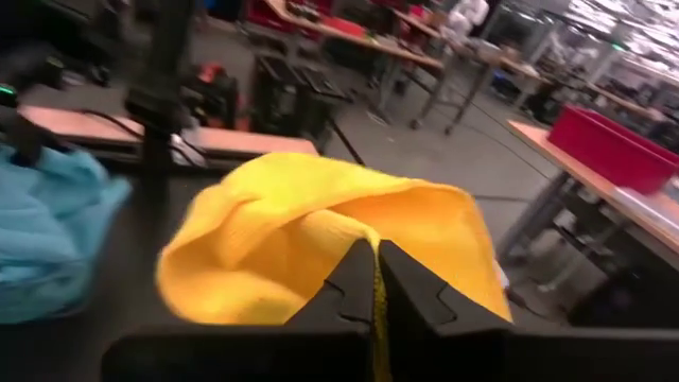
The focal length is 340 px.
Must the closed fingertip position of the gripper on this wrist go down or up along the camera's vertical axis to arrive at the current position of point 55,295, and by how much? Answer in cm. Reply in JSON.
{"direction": "down", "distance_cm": 9.3}

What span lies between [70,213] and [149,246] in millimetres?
150

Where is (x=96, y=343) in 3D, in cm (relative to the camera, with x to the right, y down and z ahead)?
(-28.2, 17.3, 39.0)

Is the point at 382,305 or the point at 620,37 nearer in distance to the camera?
the point at 382,305

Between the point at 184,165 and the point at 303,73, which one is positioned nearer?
the point at 184,165

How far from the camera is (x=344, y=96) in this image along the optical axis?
243.1cm

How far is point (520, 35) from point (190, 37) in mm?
5299

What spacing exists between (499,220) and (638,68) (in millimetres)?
3655

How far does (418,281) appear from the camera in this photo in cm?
7.5

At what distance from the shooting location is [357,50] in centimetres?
385.3

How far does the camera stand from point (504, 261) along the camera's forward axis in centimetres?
256.2

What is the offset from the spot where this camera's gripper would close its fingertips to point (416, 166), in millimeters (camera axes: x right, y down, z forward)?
(716, -280, 3215)

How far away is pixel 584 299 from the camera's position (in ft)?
7.697

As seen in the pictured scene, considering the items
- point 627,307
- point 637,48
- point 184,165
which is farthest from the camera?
point 637,48

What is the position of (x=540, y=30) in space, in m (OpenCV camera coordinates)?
(2.839, -2.320, 4.842)

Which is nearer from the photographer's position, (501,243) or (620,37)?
(501,243)

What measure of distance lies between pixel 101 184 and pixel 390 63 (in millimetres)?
4101

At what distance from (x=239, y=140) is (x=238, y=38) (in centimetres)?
386.6

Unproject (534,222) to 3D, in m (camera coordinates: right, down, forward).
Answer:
(1.392, 0.211, 2.462)

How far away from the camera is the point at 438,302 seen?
0.215 ft

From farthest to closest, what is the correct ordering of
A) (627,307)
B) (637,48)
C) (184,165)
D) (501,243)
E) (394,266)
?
(637,48) → (501,243) → (627,307) → (184,165) → (394,266)

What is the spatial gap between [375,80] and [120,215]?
13.662 feet

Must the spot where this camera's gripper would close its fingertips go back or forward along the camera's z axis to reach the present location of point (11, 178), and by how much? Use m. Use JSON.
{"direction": "forward", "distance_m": 0.207}

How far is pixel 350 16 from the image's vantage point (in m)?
3.595

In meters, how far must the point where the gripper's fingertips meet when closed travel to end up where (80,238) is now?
0.393

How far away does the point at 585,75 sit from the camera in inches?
194.71

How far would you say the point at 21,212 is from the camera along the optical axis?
0.323 metres
